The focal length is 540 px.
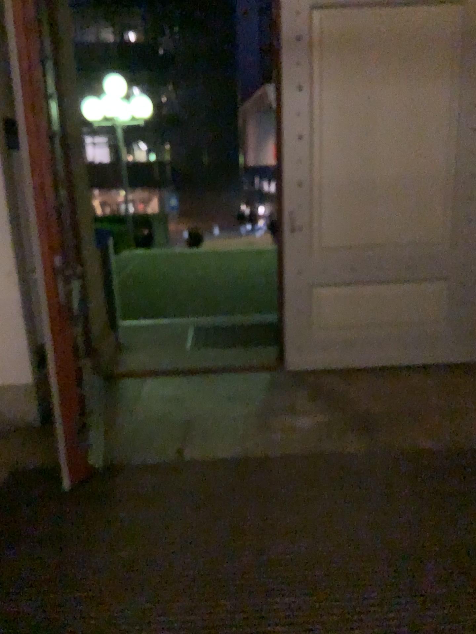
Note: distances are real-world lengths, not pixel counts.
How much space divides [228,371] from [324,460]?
4.69ft

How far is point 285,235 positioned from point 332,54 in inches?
47.9

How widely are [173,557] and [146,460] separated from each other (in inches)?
30.4

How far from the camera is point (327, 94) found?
3588 millimetres

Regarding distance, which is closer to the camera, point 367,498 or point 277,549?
point 277,549

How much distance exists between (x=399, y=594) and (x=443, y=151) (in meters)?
2.87

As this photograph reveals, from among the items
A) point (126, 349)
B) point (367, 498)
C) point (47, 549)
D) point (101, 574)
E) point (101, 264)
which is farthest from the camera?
point (126, 349)

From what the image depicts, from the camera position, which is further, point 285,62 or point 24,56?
point 285,62

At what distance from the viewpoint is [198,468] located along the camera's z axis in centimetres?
280

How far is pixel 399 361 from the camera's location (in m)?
4.04

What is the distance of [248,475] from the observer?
8.91 feet

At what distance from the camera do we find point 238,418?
3.34m

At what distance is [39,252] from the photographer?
2.38m

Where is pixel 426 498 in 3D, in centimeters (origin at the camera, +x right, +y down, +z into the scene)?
(87, 86, 247)

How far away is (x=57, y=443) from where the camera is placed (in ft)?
8.32

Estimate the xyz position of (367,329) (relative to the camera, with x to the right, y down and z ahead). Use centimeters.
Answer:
(96, 14, 399)

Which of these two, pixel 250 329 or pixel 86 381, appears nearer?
pixel 86 381

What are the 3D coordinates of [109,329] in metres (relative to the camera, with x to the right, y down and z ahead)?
(-1.06, 0.16, 4.44)

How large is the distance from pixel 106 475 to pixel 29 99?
1.81 m

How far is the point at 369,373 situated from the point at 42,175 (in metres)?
2.66

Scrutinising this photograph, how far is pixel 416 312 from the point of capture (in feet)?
13.0

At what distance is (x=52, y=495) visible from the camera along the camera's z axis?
2602 mm

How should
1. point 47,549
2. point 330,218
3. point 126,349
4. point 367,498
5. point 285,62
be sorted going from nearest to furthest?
point 47,549 → point 367,498 → point 285,62 → point 330,218 → point 126,349
